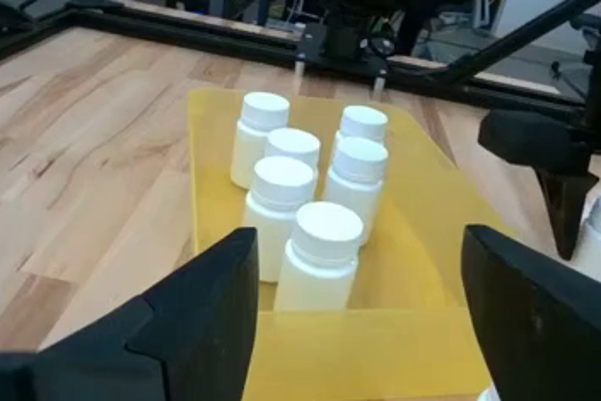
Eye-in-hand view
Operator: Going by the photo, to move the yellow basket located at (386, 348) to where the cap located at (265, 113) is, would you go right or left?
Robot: left
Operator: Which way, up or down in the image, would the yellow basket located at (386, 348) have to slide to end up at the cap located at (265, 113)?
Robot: up
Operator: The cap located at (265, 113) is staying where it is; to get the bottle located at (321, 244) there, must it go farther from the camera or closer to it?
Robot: farther
